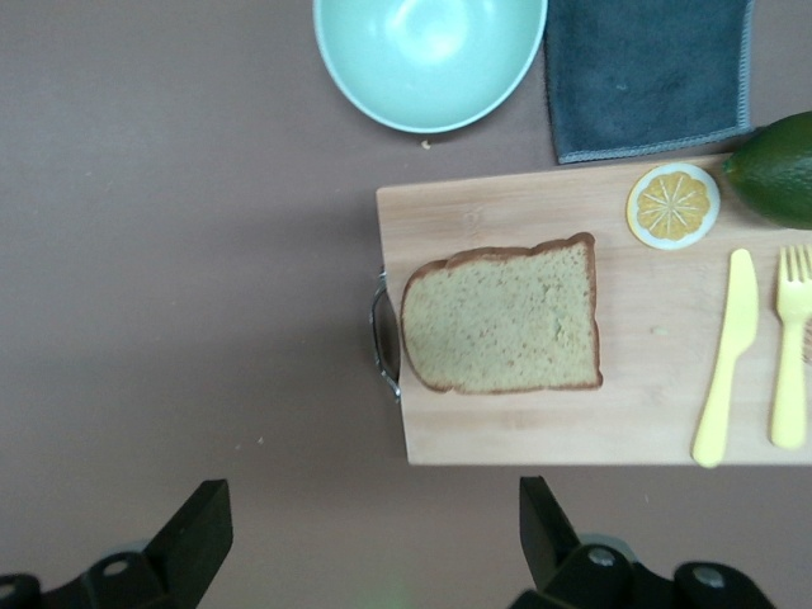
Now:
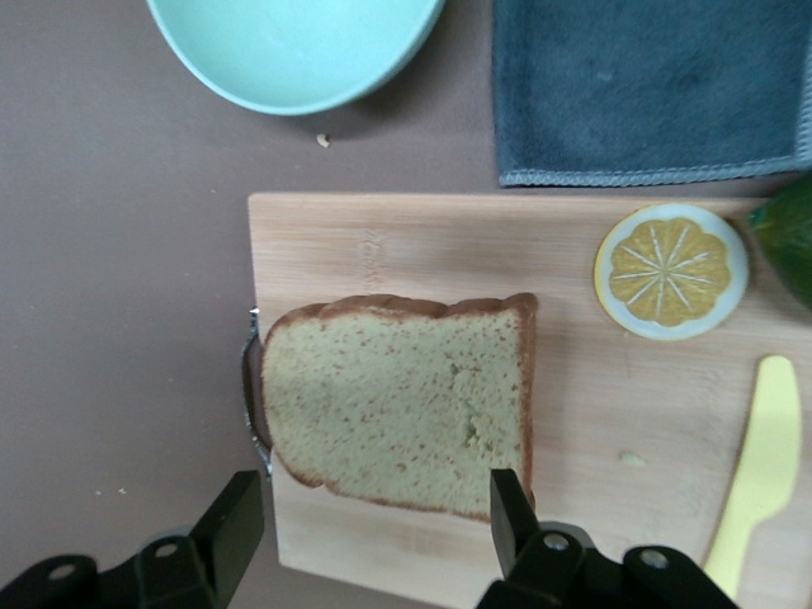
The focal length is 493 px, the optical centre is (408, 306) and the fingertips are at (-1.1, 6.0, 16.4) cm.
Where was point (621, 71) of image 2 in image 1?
[631, 83]
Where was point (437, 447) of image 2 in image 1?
[535, 344]
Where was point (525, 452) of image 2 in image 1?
[595, 336]
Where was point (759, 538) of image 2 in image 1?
[739, 367]
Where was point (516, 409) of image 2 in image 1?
[587, 307]
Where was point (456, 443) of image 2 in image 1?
[548, 338]
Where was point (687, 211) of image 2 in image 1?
[680, 167]
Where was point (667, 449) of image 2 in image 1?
[680, 320]
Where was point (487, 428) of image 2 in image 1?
[569, 324]
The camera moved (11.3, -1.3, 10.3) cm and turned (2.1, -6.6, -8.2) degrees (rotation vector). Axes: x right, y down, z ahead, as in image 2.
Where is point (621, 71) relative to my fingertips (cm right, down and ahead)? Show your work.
Match in image 1: (631, 83)
Lens distortion: small
Corrected for the turn = (631, 83) rotated by (-2.1, 6.6, 8.2) degrees = (730, 130)
Parallax in x = 730 - 621 = 109 px
Pixels from centre = 730 - 408 = 322 px
Depth = (focal length * move right - pixels from centre * move ahead) / parallax = (493 * 11.3 - 322 * 10.3) / 109 = (5570.9 - 3316.6) / 109 = 2254.3 / 109 = 20.7 cm
Right of the camera = (x - centre x) * depth / focal length = (621 - 408) * 20.7 / 493 = 8.9 cm
Down from the camera = (y - centre y) * depth / focal length = (71 - 306) * 20.7 / 493 = -9.9 cm
Offset = (right, down, depth) - fingertips = (8.9, -9.9, 20.7) - (-1.1, 6.0, 16.4) = (10.0, -15.9, 4.3) cm
If I closed now, would that point be between the fingertips? no
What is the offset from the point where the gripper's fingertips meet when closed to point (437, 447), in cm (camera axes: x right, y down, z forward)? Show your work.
Match in image 1: (535, 344)
Lens distortion: small
Corrected for the turn = (535, 344) rotated by (-2.1, 6.6, 8.2) degrees = (590, 387)
Parallax in x = 590 - 437 = 153 px
Pixels from centre = 590 - 408 = 182 px
Depth = (focal length * move right - pixels from centre * move ahead) / parallax = (493 * 11.3 - 182 * 10.3) / 153 = (5570.9 - 1874.6) / 153 = 3696.3 / 153 = 24.2 cm
Right of the camera = (x - centre x) * depth / focal length = (437 - 408) * 24.2 / 493 = 1.4 cm
Down from the camera = (y - centre y) * depth / focal length = (447 - 306) * 24.2 / 493 = 6.9 cm
Offset = (right, down, depth) - fingertips = (1.4, 6.9, 24.2) - (-1.1, 6.0, 16.4) = (2.5, 0.9, 7.8) cm
If I closed now, would that point be between the fingertips? no
